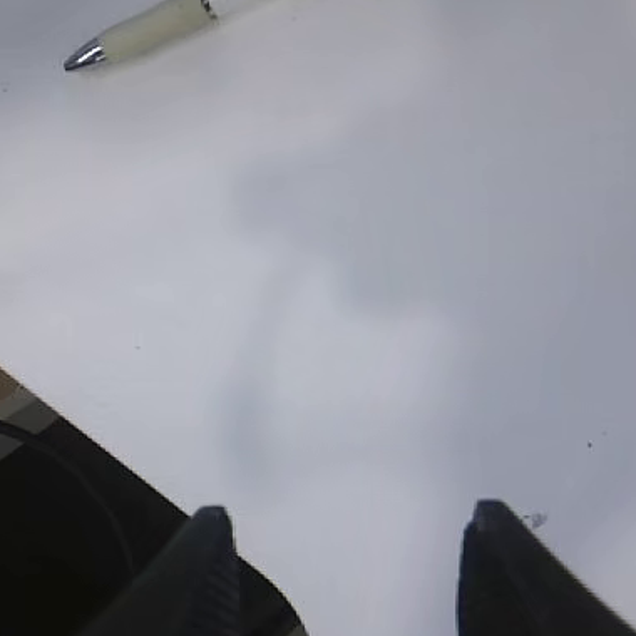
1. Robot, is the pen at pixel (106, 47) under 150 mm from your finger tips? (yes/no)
no
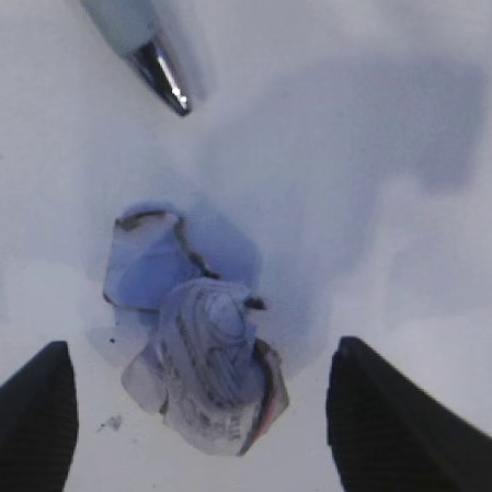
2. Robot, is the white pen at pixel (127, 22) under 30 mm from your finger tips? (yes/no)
no
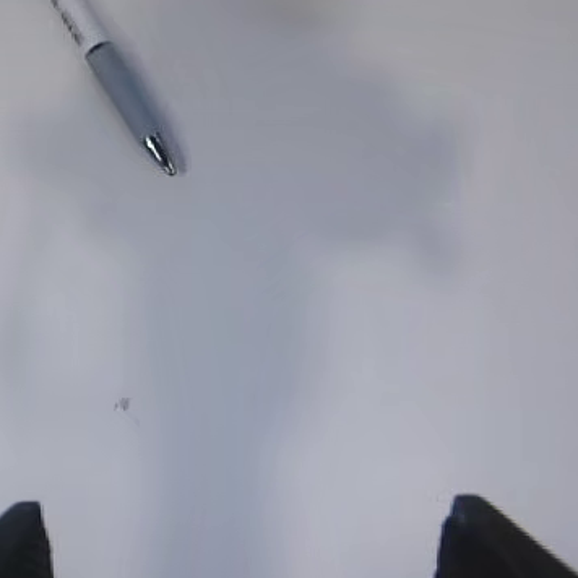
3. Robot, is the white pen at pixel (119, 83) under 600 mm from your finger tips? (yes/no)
yes
